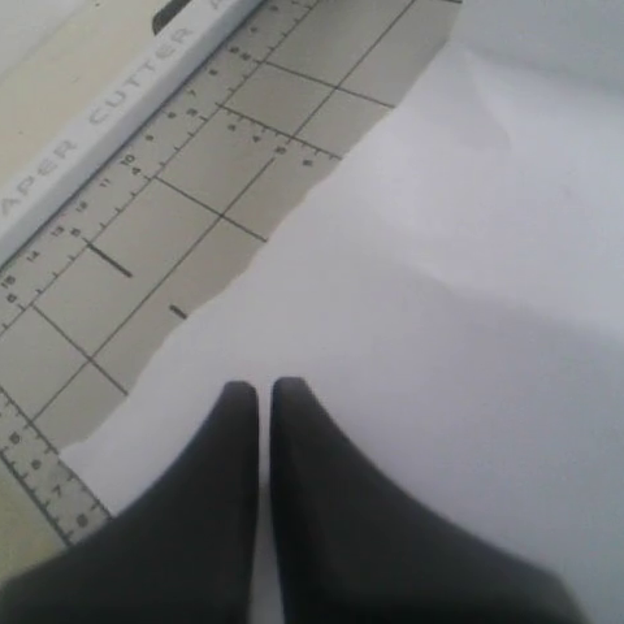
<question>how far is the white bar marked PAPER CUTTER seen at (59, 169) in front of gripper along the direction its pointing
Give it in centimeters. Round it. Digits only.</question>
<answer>9</answer>
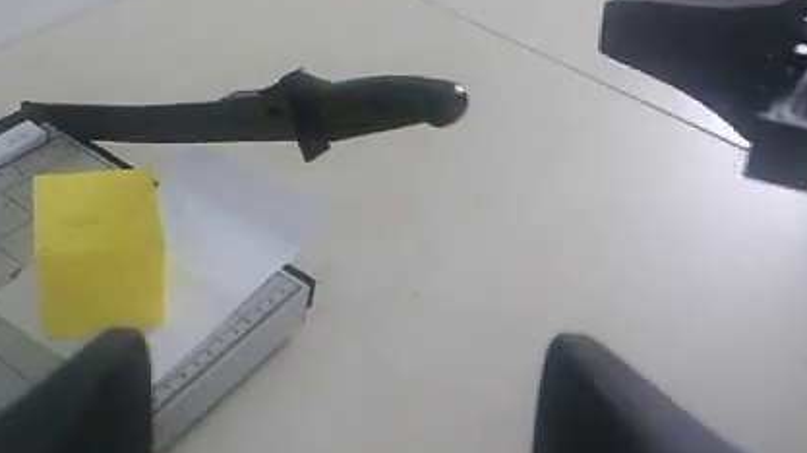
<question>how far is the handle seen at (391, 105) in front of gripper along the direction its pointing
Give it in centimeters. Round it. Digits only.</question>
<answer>32</answer>
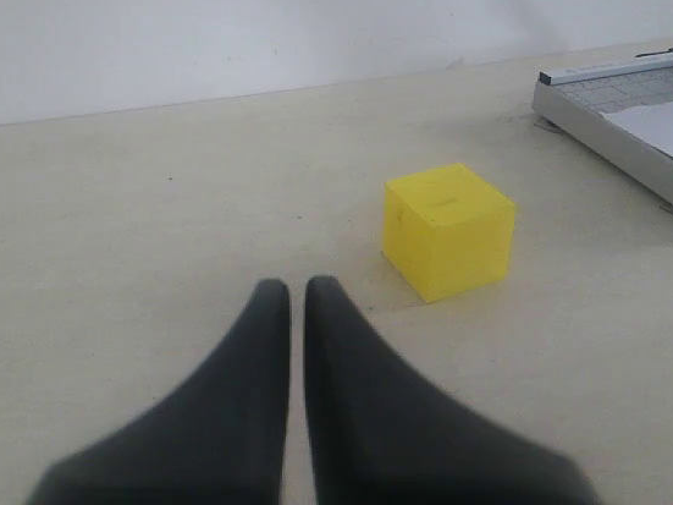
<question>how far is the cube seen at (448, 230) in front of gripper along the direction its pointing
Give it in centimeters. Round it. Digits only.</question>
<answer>22</answer>
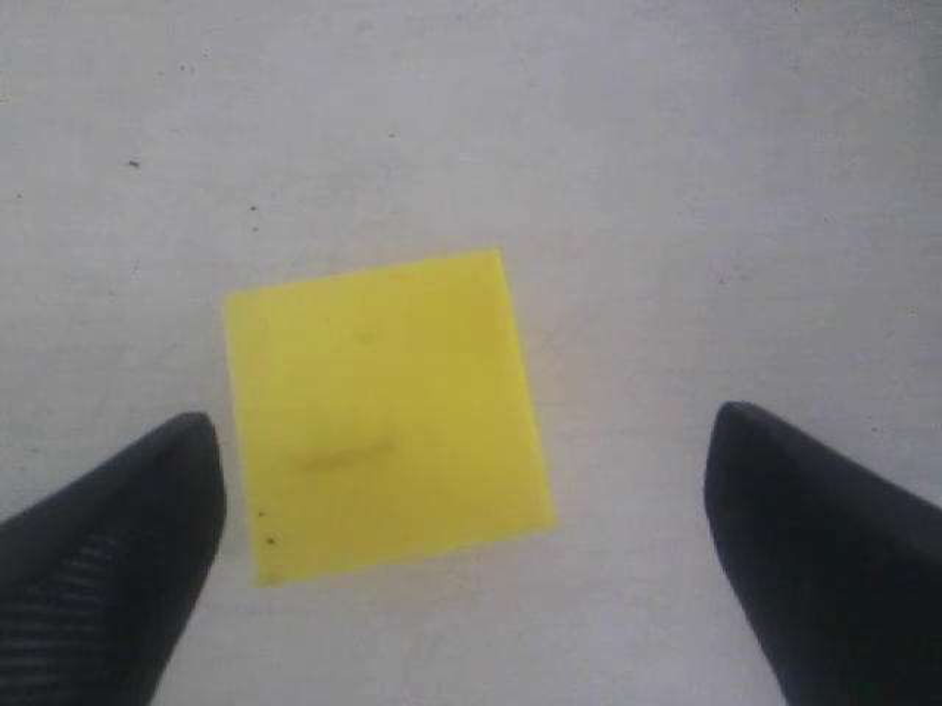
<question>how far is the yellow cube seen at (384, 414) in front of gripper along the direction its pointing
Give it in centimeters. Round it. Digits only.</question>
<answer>3</answer>
